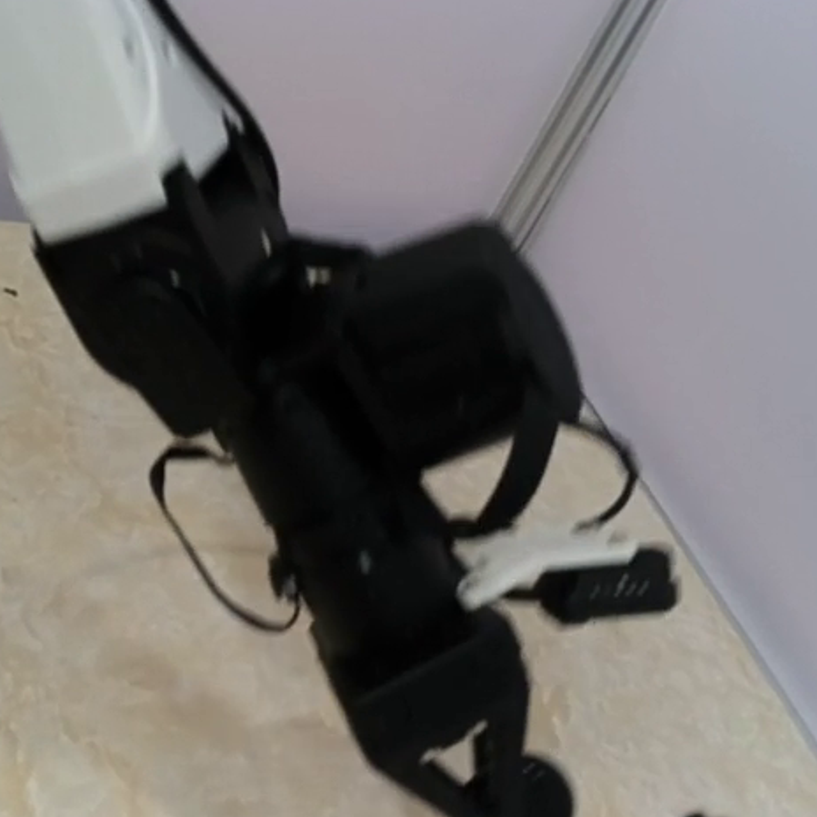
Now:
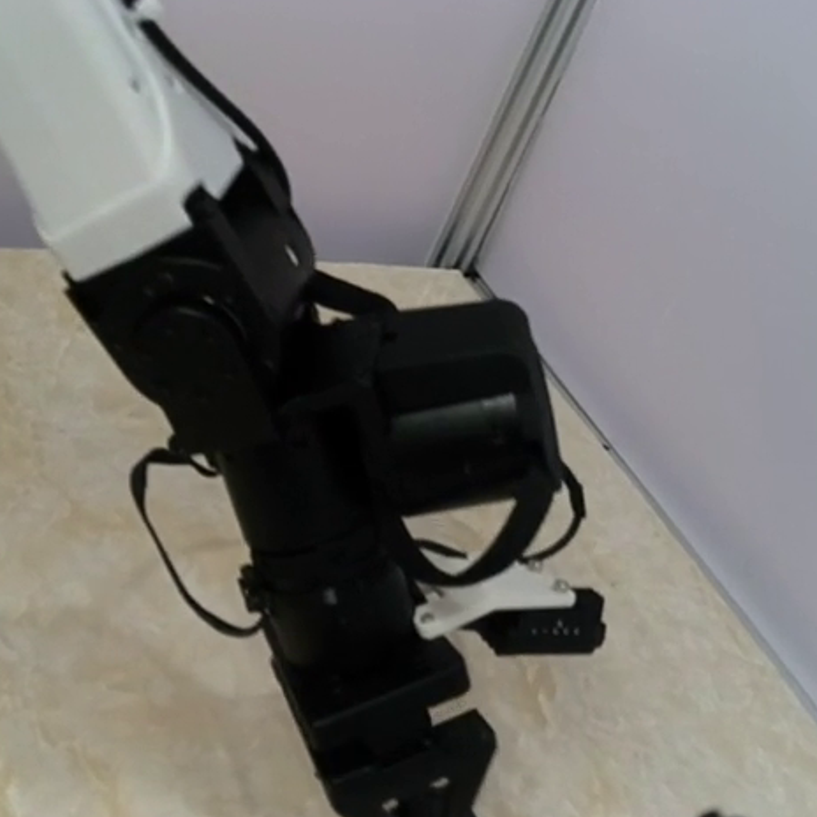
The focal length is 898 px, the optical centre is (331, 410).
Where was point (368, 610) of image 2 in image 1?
moved
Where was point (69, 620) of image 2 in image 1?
[95, 613]
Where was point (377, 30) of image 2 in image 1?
[433, 33]
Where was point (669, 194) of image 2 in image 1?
[713, 222]
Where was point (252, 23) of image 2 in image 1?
[309, 16]
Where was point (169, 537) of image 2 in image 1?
[198, 534]
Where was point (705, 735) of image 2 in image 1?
[710, 766]
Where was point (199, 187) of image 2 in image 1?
moved
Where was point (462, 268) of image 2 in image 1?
hidden
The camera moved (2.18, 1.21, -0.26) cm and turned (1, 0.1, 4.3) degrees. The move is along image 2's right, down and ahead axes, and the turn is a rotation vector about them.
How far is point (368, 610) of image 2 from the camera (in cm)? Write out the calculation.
Match in image 1: it moved, so can't triangulate
Estimated depth: about 33.1 cm
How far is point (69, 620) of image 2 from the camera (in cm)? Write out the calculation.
Match in image 1: (95, 613)
Lens distortion: too large to triangulate
Estimated depth: about 44.8 cm
